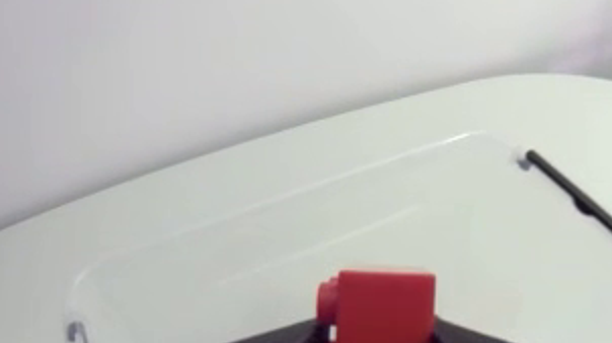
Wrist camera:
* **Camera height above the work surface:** 34 centimetres
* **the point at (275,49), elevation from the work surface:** 11 centimetres
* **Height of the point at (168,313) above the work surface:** 13 centimetres
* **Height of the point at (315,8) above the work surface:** 16 centimetres
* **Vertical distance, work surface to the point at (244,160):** 0 centimetres
